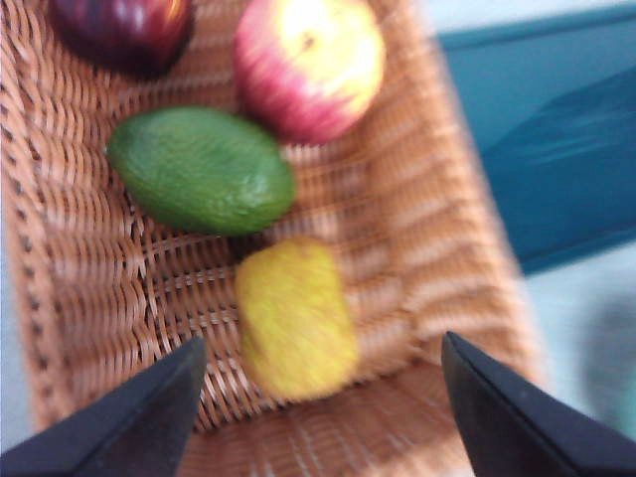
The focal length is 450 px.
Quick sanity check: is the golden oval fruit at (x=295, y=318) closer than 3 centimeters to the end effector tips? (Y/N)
N.

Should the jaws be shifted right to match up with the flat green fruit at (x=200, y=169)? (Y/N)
N.

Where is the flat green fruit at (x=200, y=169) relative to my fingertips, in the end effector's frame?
Go 5.4 centimeters left, 3.2 centimeters up and 8.3 centimeters forward.

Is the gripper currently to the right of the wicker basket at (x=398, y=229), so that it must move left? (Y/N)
N.

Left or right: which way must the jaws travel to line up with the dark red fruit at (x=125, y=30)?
Confirmed: left.

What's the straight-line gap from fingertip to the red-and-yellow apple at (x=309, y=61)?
Close to 12.5 centimeters.

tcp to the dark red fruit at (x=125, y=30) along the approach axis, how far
11.3 centimeters ahead.

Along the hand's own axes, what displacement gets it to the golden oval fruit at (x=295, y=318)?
Measured from the fingertips in gripper coordinates, the golden oval fruit at (x=295, y=318) lies 1.3 centimeters left, 2.5 centimeters down and 5.9 centimeters forward.

